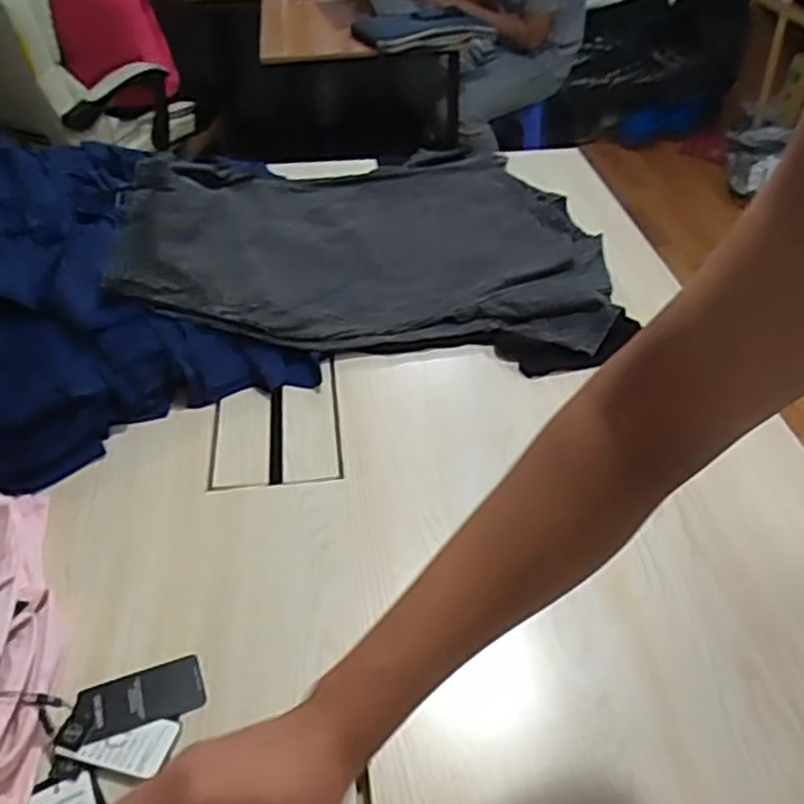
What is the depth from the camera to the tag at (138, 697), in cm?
61.0
